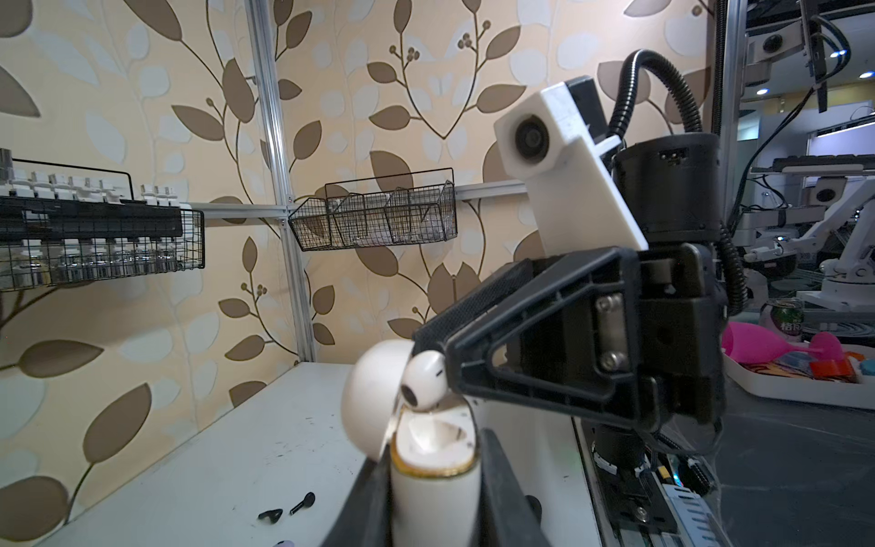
Hey, how wide's the lid near (378, 420)?
1.5 cm
What's the length of the vector from the lid near (378, 420) to the white earbud near (424, 380)?
1.7 cm
